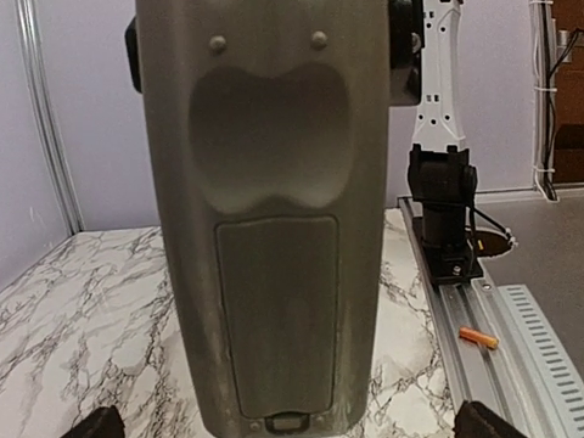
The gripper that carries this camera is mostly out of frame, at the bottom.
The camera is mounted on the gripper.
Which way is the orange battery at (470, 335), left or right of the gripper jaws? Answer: Right.
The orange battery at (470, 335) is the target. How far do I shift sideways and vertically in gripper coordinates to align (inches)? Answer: 7.2 inches right, 6.8 inches down.
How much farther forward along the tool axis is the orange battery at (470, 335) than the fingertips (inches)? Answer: 9.2 inches.
